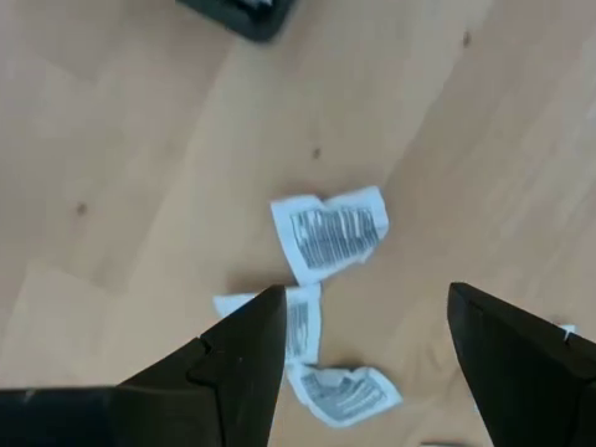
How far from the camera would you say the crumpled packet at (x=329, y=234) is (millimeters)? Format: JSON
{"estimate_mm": 199}

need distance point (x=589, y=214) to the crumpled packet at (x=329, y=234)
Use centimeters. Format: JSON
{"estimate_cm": 13.4}

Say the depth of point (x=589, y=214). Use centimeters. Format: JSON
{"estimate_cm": 19.5}

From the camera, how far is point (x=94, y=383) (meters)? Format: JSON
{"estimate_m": 0.238}

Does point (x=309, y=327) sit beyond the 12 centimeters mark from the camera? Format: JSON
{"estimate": true}

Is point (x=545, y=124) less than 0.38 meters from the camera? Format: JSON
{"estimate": true}

